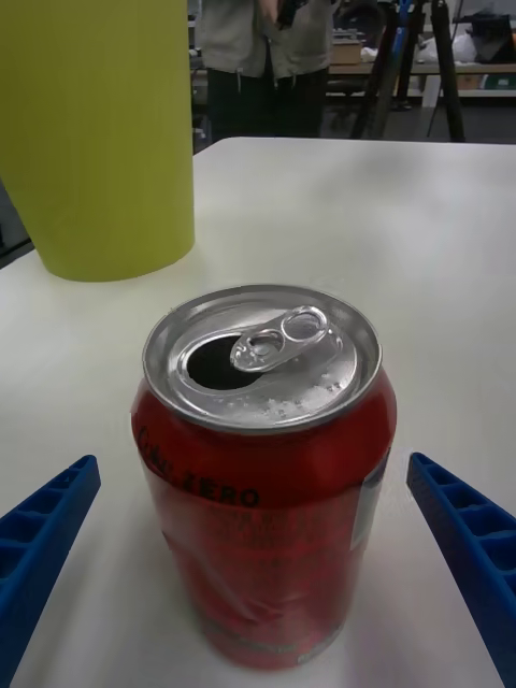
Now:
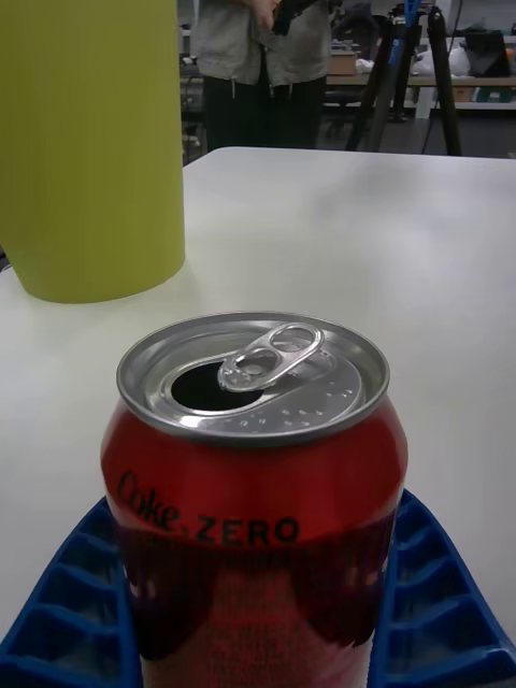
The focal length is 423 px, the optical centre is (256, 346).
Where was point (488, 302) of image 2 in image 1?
[481, 276]
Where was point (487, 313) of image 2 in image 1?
[479, 286]
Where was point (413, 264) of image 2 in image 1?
[411, 244]
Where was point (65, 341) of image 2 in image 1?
[86, 315]
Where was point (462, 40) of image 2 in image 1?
[468, 26]
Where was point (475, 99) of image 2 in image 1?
[483, 86]
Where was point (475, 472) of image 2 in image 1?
[461, 420]
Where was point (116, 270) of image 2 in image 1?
[132, 250]
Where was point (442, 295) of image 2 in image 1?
[437, 270]
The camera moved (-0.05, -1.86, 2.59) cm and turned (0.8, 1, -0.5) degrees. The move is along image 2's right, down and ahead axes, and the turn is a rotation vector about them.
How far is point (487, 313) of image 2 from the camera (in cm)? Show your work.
Match in image 1: (479, 286)
Lens distortion: small
With the camera's turn undone = (479, 286) rotated by (-0.8, -1, 0.5) degrees = (470, 294)
Disparity in y = 294 - 313 = -19 px
Pixels from centre = 294 - 346 = -52 px
Depth = (focal length * move down - pixels from centre * move ahead) / disparity = (423 * (-1.86) - (-52) * 2.59) / (-19) = (-786.78 - (-134.68)) / (-19) = -652.1 / (-19) = 34.3 cm
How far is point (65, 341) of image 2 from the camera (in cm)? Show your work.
Match in image 1: (86, 315)
Lens distortion: small
With the camera's turn undone = (86, 315) rotated by (-0.8, -1, 0.5) degrees = (78, 319)
Disparity in y = 319 - 341 = -22 px
Pixels from centre = 319 - 346 = -27 px
Depth = (focal length * move down - pixels from centre * move ahead) / disparity = (423 * (-1.86) - (-27) * 2.59) / (-22) = (-786.78 - (-69.93)) / (-22) = -716.85 / (-22) = 32.6 cm
